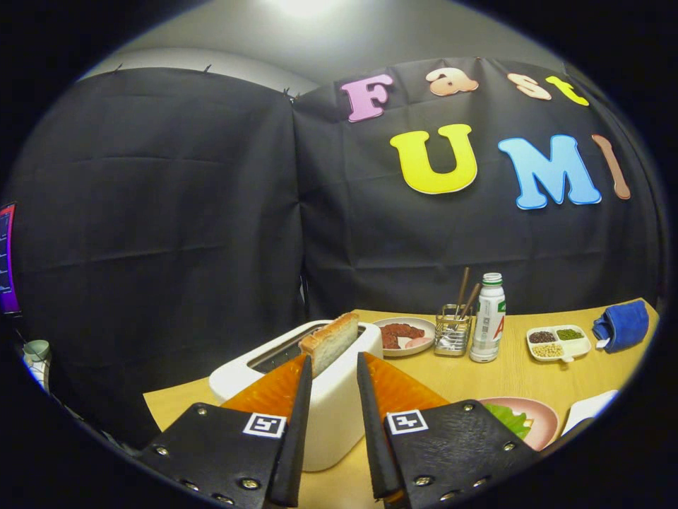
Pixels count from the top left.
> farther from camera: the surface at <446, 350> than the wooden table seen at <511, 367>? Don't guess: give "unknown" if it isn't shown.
yes
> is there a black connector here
no
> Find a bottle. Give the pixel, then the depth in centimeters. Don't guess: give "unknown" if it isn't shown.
<488, 319>, 35.5 centimeters
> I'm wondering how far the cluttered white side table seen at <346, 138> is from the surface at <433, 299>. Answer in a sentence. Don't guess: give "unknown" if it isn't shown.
unknown
